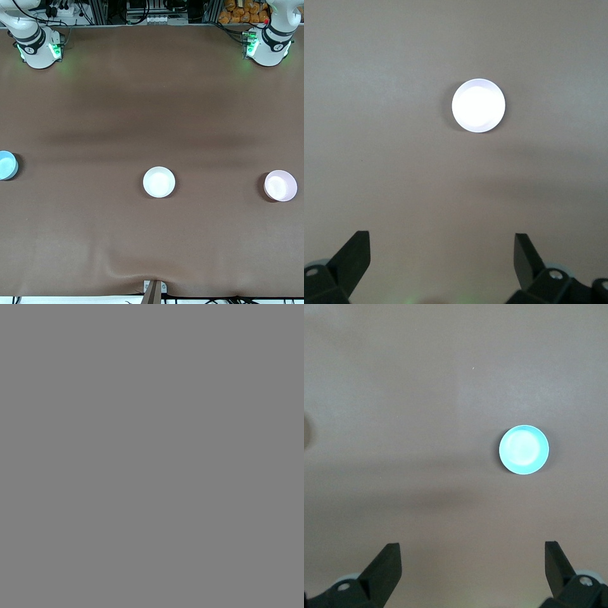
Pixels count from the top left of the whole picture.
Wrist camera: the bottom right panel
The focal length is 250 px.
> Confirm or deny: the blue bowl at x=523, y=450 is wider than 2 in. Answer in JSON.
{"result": true}
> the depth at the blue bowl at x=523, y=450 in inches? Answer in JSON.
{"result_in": 24.7}
